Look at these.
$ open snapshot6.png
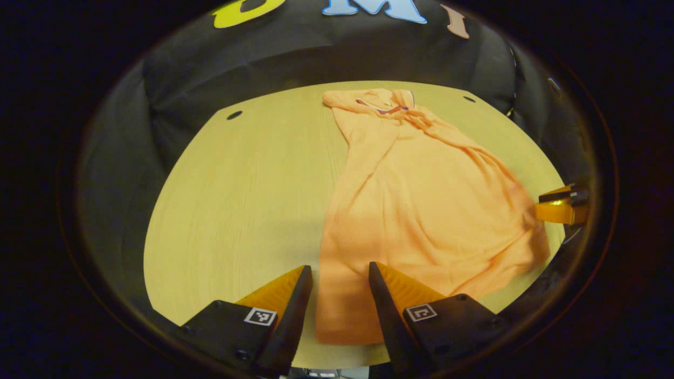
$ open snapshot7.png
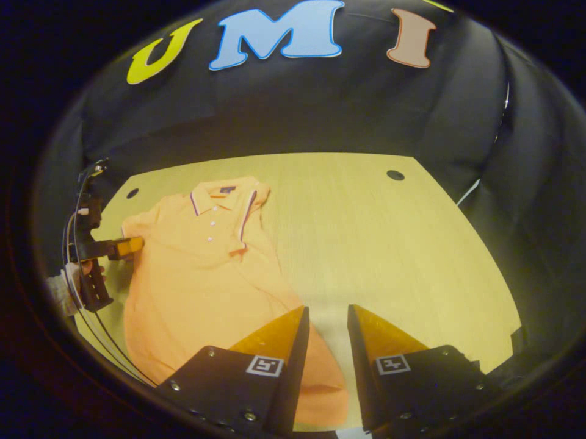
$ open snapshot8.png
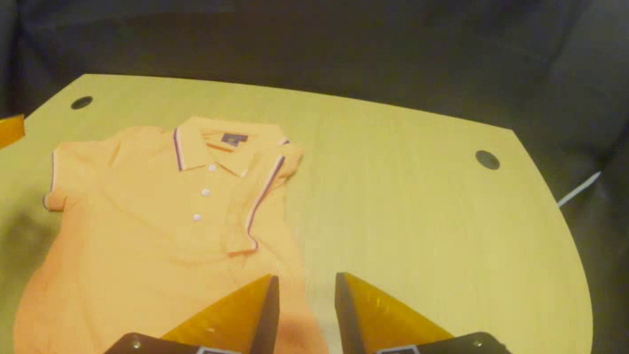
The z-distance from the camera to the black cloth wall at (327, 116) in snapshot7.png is 19.9 inches.
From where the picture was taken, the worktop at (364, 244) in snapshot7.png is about 13.3 inches away.
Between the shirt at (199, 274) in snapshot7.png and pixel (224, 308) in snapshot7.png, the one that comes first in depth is pixel (224, 308) in snapshot7.png.
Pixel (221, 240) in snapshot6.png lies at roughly 7.1 inches from the camera.
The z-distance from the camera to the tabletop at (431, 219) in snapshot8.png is 14.4 inches.
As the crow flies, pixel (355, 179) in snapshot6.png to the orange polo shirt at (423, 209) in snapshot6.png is 3.7 inches.
